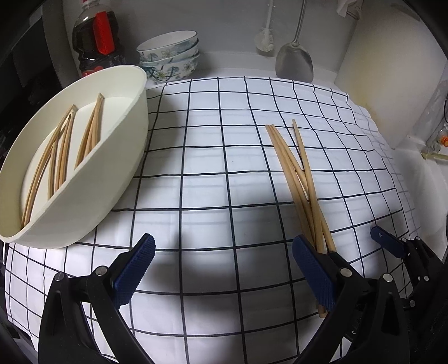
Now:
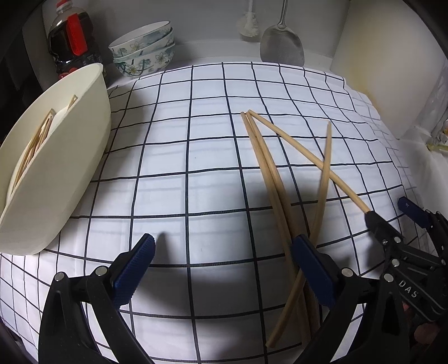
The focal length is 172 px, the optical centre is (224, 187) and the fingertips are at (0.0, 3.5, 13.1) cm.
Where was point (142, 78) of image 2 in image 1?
[170, 84]
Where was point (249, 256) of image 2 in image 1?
[279, 239]
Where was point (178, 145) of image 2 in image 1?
[216, 150]
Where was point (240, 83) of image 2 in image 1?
[261, 97]
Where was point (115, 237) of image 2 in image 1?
[164, 226]
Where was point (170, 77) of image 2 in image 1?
[198, 87]
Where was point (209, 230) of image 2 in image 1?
[248, 219]
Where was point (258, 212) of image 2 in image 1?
[285, 205]
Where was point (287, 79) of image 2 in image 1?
[299, 95]
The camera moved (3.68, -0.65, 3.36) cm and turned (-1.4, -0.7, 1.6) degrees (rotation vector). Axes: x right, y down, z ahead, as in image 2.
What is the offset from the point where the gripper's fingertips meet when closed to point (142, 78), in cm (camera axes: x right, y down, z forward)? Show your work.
Match in image 1: (170, 84)
Lens distortion: too large to triangulate
Estimated depth ≈ 21.9 cm
Right of the camera ≈ -13.4 cm
Down from the camera ≈ -17.9 cm
Offset = (right, down, depth) - fingertips = (-13.4, -17.9, 21.9) - (0.0, 3.5, 13.1) = (-13.4, -21.4, 8.8) cm
Between the fingers? no
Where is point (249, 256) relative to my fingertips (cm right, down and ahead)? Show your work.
Match in image 1: (279, 239)
Lens distortion: too large to triangulate
Estimated depth ≈ 11.5 cm
Right of the camera ≈ 1.8 cm
Down from the camera ≈ 5.0 cm
Offset = (right, down, depth) - fingertips = (1.8, 5.0, 11.5) - (0.0, 3.5, 13.1) = (1.8, 1.5, -1.6) cm
Between the fingers? yes
